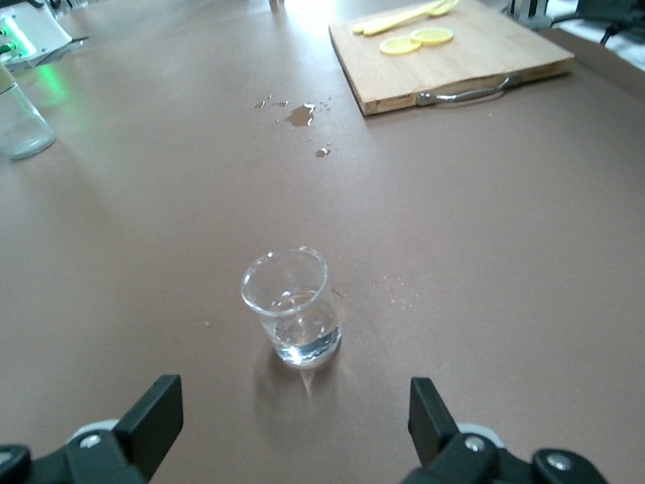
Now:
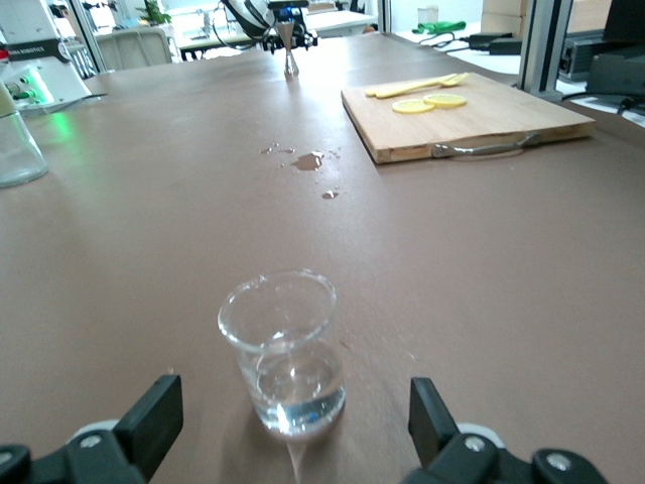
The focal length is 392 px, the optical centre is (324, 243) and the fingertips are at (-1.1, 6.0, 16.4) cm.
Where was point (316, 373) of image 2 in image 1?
[319, 319]
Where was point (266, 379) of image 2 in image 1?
[281, 330]
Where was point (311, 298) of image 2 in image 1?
[310, 267]
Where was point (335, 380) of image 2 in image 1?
[333, 323]
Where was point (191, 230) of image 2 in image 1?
[202, 196]
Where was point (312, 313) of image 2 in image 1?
[312, 277]
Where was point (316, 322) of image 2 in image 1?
[315, 284]
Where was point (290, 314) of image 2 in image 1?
[294, 278]
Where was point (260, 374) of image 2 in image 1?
[276, 328]
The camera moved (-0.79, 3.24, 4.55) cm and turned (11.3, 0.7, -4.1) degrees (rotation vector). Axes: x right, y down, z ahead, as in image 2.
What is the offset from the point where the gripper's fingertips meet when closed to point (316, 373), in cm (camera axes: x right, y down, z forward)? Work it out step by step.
Match in image 1: (319, 319)
Lens distortion: small
With the camera's turn undone = (319, 319) rotated by (-11.3, -0.7, 4.1) degrees = (305, 403)
Disparity in y = 403 - 373 = 30 px
Pixels from centre = 403 - 243 = 160 px
Depth = (focal length × move down - pixels from centre × move ahead) / disparity = (392 × 3.24 - 160 × 4.55) / 30 = (1270.08 - 728) / 30 = 542.08 / 30 = 18.1 cm
Right of the camera = (x - centre x) × depth / focal length = (316 - 324) × 18.1 / 392 = -0.4 cm
Down from the camera = (y - centre y) × depth / focal length = (373 - 243) × 18.1 / 392 = 6.0 cm
Offset = (right, down, depth) - fingertips = (-0.4, 6.0, 18.1) - (-1.1, 6.0, 16.4) = (0.7, 0.0, 1.7) cm
Between the fingers? no
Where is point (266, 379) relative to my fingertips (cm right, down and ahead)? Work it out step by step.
Match in image 1: (281, 330)
Lens distortion: small
With the camera's turn undone = (281, 330) rotated by (-11.3, -0.7, 4.1) degrees = (264, 412)
Disparity in y = 412 - 379 = 33 px
Pixels from centre = 412 - 243 = 169 px
Depth = (focal length × move down - pixels from centre × move ahead) / disparity = (392 × 3.24 - 169 × 4.55) / 33 = (1270.08 - 768.95) / 33 = 501.13 / 33 = 15.2 cm
Right of the camera = (x - centre x) × depth / focal length = (266 - 324) × 15.2 / 392 = -2.2 cm
Down from the camera = (y - centre y) × depth / focal length = (379 - 243) × 15.2 / 392 = 5.3 cm
Offset = (right, down, depth) - fingertips = (-2.2, 5.3, 15.2) - (-1.1, 6.0, 16.4) = (-1.1, -0.7, -1.2) cm
Between the fingers? yes
